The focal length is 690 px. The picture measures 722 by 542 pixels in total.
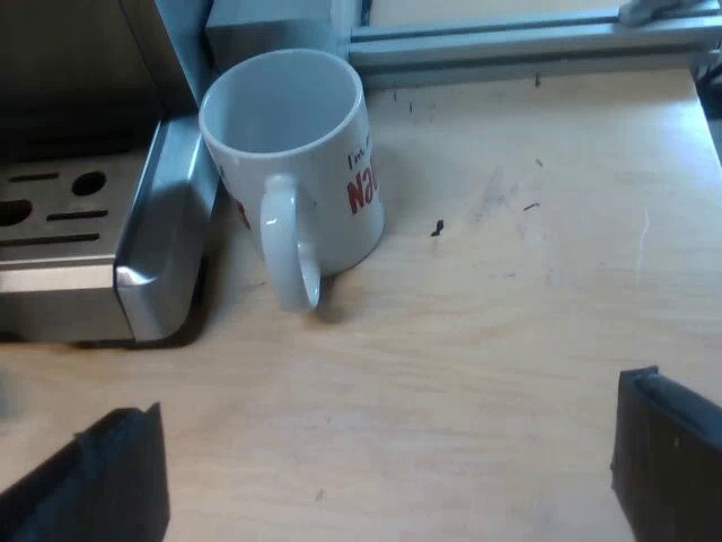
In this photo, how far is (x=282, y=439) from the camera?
0.333 m

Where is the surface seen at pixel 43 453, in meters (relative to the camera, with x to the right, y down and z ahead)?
(-0.163, 0.084, 0.346)

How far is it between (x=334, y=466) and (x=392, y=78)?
27.8cm

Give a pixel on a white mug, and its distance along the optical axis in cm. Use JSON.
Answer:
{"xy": [298, 158], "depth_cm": 31.5}

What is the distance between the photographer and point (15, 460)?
1.133ft

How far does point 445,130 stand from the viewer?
45.2 cm

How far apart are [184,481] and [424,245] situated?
0.586 ft

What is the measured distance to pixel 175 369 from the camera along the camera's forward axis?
365 millimetres

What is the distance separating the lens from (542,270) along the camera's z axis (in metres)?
0.373

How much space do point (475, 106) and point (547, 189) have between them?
0.089 metres

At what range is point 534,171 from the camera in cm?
41.8

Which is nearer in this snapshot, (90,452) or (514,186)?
(90,452)

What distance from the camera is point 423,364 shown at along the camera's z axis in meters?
0.348

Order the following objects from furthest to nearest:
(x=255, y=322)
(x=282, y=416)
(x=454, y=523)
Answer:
(x=255, y=322), (x=282, y=416), (x=454, y=523)

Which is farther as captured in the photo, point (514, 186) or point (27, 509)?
point (514, 186)

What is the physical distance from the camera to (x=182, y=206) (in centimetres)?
36.6

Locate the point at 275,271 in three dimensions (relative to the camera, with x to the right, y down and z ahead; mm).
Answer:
(-44, -6, 317)

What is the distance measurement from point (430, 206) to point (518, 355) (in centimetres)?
11.3
